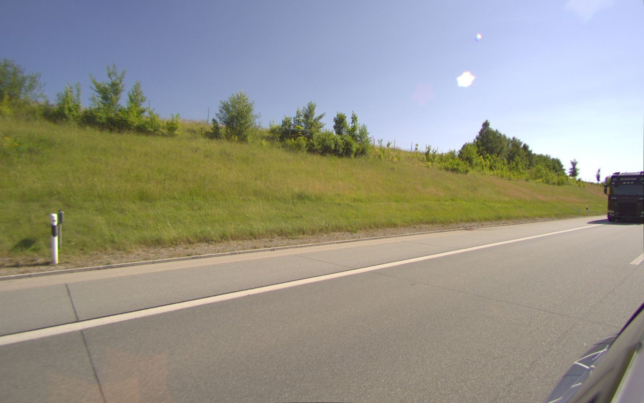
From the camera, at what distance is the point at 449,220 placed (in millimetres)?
20207

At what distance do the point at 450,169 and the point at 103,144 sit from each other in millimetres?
35518

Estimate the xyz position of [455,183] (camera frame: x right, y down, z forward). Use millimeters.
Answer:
(12352, -1178, 29868)

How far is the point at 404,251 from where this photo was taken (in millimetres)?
9573

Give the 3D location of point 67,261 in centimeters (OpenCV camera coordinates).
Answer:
(-569, 140, 759)

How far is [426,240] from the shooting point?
12.2 metres

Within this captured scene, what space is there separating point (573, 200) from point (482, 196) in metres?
27.3

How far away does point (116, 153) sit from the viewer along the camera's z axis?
46.6ft

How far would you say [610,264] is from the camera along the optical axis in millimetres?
7889

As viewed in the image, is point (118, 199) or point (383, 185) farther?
point (383, 185)

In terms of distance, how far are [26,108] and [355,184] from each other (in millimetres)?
18036

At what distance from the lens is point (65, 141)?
1366cm

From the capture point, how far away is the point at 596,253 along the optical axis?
941cm

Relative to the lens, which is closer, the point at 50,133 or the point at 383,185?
the point at 50,133

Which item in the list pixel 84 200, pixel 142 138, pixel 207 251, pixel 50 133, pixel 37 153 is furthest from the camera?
pixel 142 138

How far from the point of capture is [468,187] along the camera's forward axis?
1269 inches

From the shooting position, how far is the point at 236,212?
12.7 metres

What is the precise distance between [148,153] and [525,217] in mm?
28051

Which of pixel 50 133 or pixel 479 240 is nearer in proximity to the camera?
pixel 479 240

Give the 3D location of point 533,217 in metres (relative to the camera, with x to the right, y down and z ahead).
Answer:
(18.61, 1.60, 28.78)

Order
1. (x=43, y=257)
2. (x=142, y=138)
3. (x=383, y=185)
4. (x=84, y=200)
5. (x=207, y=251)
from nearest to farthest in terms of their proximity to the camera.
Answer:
(x=43, y=257)
(x=207, y=251)
(x=84, y=200)
(x=142, y=138)
(x=383, y=185)

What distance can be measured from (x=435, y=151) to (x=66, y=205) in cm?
3865

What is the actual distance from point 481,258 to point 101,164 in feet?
43.6
